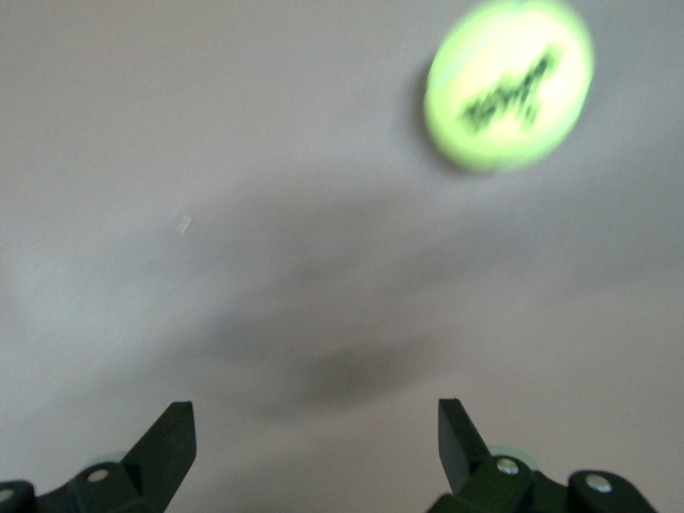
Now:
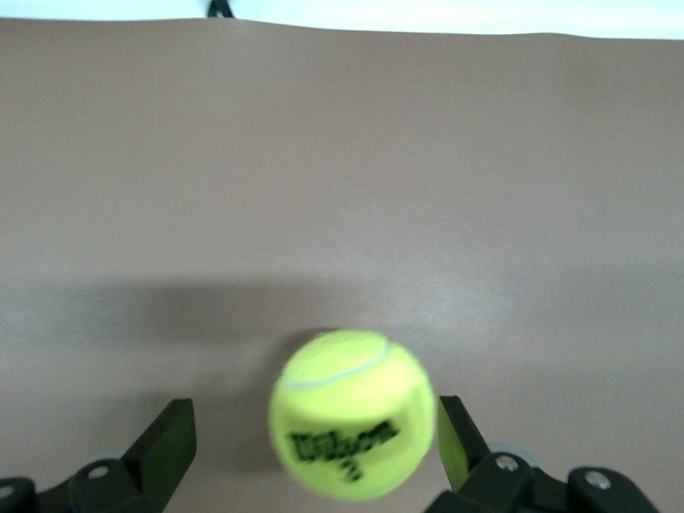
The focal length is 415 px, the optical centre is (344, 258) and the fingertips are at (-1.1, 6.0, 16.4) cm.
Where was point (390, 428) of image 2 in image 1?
[551, 62]
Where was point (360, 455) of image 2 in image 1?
[531, 96]
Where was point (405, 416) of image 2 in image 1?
[558, 47]
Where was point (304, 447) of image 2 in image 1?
[476, 116]
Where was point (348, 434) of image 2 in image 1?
[514, 83]
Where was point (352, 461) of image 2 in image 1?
[525, 105]
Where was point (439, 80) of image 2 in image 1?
out of view
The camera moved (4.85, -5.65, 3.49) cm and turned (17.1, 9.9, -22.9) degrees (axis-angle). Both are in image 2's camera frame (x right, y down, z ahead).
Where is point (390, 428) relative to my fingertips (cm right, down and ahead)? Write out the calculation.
Match in image 1: (551, 62)
Lens distortion: small
Corrected for the turn = (551, 62) rotated by (-17.1, -9.9, 22.9) degrees = (488, 272)
Shift in y = 272 − 428 = -156 px
Pixels from centre = 272 − 258 = 14 px
Depth = (focal length × move down − pixels from centre × move ahead) ÷ shift = (415 × (-5.65) − 14 × 3.49) ÷ (-156) = (-2344.75 − 48.86) ÷ (-156) = -2393.61 ÷ (-156) = 15.3 cm
Right of the camera = (x − centre x) × depth ÷ focal length = (390 − 344) × 15.3 ÷ 415 = 1.7 cm
Down from the camera = (y − centre y) × depth ÷ focal length = (428 − 258) × 15.3 ÷ 415 = 6.3 cm
Offset = (right, down, depth) − fingertips = (1.7, 6.3, 15.3) − (-1.1, 6.0, 16.4) = (2.8, 0.3, -1.1) cm
Between the fingers? maybe
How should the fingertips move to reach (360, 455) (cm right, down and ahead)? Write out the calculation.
Match in image 1: (531, 96)
Lens distortion: small
Corrected for the turn = (531, 96) rotated by (-17.1, -9.9, 22.9) degrees = (465, 292)
Shift in y = 292 − 455 = -163 px
Pixels from centre = 292 − 258 = 34 px
Depth = (focal length × move down − pixels from centre × move ahead) ÷ shift = (415 × (-5.65) − 34 × 3.49) ÷ (-163) = (-2344.75 − 118.66) ÷ (-163) = -2463.41 ÷ (-163) = 15.1 cm
Right of the camera = (x − centre x) × depth ÷ focal length = (360 − 344) × 15.1 ÷ 415 = 0.6 cm
Down from the camera = (y − centre y) × depth ÷ focal length = (455 − 258) × 15.1 ÷ 415 = 7.2 cm
Offset = (right, down, depth) − fingertips = (0.6, 7.2, 15.1) − (-1.1, 6.0, 16.4) = (1.7, 1.2, -1.3) cm
Between the fingers? maybe
